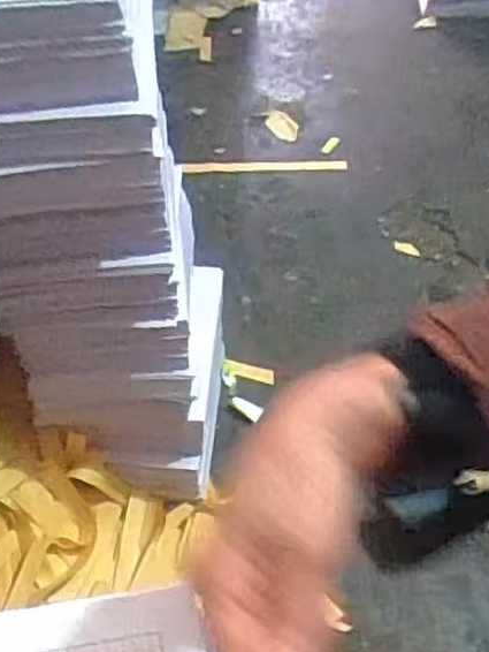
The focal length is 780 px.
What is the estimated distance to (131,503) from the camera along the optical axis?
4.620 ft

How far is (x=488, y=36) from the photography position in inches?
103.61

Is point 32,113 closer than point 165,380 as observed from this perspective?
Yes

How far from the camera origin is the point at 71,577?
4.253 ft

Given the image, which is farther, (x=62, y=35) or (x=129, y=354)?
(x=129, y=354)

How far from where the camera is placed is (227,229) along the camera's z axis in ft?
6.55

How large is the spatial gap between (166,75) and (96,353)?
150.2cm

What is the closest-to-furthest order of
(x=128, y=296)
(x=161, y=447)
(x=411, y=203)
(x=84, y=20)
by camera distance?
(x=84, y=20) < (x=128, y=296) < (x=161, y=447) < (x=411, y=203)

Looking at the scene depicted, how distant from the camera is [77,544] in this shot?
4.371 ft

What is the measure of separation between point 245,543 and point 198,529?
3.873ft

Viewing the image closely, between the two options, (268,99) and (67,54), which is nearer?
(67,54)

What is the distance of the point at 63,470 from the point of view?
1.35 metres

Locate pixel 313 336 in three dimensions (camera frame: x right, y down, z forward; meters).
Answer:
(0.156, 0.027, 1.835)

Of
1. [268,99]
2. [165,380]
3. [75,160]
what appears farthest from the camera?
[268,99]

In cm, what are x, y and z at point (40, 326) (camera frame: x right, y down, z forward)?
(-30.2, 0.1, 113.4)

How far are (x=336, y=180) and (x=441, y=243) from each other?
14.51 inches

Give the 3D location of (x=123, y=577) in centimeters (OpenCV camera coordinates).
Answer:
(-21.2, 44.3, 133.7)

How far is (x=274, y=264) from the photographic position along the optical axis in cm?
191.9

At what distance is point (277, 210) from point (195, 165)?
301 millimetres

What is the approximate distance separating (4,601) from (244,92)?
1792mm

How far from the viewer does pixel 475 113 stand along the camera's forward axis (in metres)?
2.35

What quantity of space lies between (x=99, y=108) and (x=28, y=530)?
736mm

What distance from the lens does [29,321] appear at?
112.5 cm
